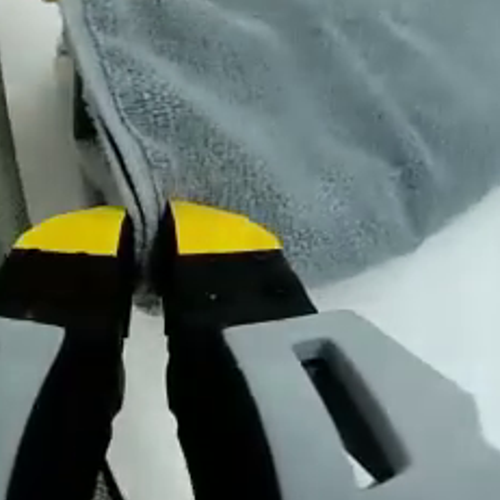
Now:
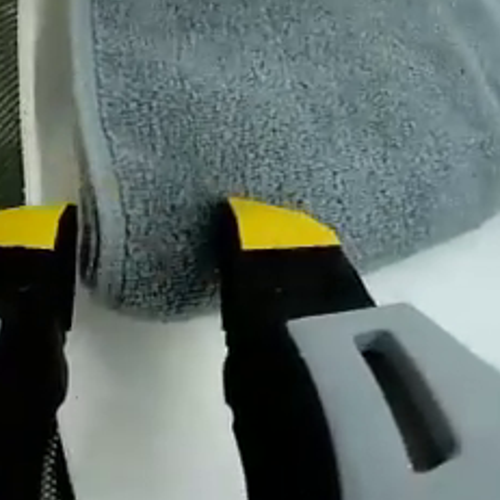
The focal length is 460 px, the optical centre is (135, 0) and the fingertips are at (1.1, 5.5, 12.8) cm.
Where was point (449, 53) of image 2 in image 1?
[371, 103]
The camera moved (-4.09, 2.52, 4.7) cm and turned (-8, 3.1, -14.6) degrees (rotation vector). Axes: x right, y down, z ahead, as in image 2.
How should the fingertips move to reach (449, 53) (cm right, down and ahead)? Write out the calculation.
In image 1: (371, 103)
Lens distortion: too large to triangulate
Estimated depth ~ 15.5 cm
Right of the camera ~ 12.8 cm
Down from the camera ~ 2.1 cm
Offset = (right, down, depth) - fingertips = (12.8, 2.1, 15.5) - (1.1, 5.5, 12.8) = (11.7, -3.4, 2.7) cm
Is that point where the fingertips would close? no
